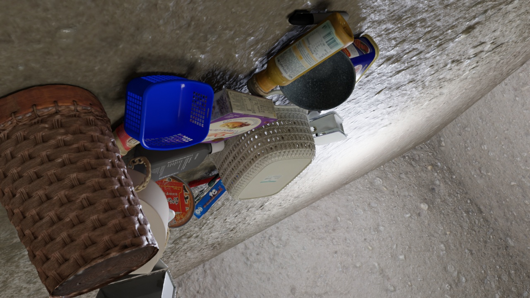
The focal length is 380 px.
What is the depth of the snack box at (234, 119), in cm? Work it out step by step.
Opposite edges: (199, 141), (276, 114)
Physical span: about 13.8 cm
Span in the image = sqrt((276 - 199)^2 + (141 - 114)^2) = 82 px
Depth = focal length * physical span / span in the image = 380 * 13.8 / 82 = 64.0 cm
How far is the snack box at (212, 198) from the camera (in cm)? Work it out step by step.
Opposite edges: (222, 182), (193, 214)
Physical span: about 11.3 cm
Span in the image = sqrt((222 - 193)^2 + (214 - 182)^2) = 43 px
Depth = focal length * physical span / span in the image = 380 * 11.3 / 43 = 99.9 cm
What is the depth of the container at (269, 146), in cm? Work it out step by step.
Opposite edges: (224, 187), (309, 125)
Physical span: about 22.6 cm
Span in the image = sqrt((309 - 224)^2 + (187 - 125)^2) = 105 px
Depth = focal length * physical span / span in the image = 380 * 22.6 / 105 = 81.8 cm
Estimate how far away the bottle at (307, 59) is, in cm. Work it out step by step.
Opposite edges: (252, 94), (348, 23)
Physical span: about 19.0 cm
Span in the image = sqrt((348 - 252)^2 + (94 - 23)^2) = 119 px
Depth = focal length * physical span / span in the image = 380 * 19.0 / 119 = 60.7 cm
